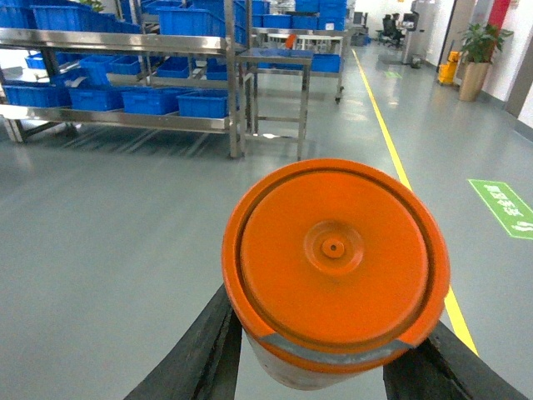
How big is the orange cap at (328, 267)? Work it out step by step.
Real size: about 4.5 cm
Edge pixels: (237, 313), (431, 216)
Size in pixels = sqrt((431 - 237)^2 + (313 - 216)^2) = 217 px
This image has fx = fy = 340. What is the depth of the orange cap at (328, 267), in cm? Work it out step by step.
Depth = focal length * real size / size in pixels = 340 * 4.5 / 217 = 7.1 cm
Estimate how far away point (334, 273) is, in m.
0.06
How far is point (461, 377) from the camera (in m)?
0.07
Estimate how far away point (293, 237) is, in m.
0.07
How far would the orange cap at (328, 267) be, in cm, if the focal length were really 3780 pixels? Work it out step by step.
Depth = focal length * real size / size in pixels = 3780 * 4.5 / 217 = 78.4 cm
